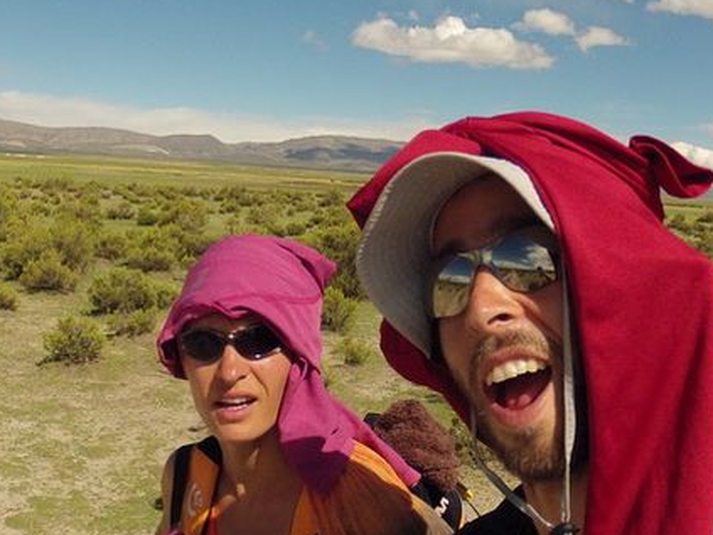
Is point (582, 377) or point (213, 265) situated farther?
point (213, 265)

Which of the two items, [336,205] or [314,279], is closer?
[314,279]

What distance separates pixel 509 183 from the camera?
5.00 feet

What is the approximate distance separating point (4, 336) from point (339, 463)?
10.5 metres

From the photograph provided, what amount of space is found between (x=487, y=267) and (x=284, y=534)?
4.03 feet

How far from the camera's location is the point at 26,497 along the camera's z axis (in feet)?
25.1

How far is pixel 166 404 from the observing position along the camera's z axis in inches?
393

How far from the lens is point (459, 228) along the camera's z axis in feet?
5.61

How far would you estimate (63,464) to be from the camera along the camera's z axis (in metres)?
8.33

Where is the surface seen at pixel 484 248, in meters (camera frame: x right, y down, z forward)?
(0.23, -0.03, 1.64)

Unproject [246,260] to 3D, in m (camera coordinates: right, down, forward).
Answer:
(-0.32, -0.02, 2.76)

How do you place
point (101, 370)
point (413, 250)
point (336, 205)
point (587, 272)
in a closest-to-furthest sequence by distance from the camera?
point (587, 272) < point (413, 250) < point (101, 370) < point (336, 205)

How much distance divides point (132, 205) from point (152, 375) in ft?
78.8

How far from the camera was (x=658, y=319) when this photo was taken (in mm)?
1430

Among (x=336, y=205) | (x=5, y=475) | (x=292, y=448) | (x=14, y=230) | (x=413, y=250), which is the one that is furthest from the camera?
(x=336, y=205)

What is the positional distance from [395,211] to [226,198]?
39.7 m

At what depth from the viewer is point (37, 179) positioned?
181 ft

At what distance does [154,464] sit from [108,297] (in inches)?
214

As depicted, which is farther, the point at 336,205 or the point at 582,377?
the point at 336,205

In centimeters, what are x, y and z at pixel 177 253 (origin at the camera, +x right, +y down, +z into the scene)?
(-349, -28, 1861)

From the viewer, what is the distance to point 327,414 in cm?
267

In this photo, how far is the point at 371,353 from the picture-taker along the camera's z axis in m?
12.5

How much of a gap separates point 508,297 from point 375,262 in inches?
11.8
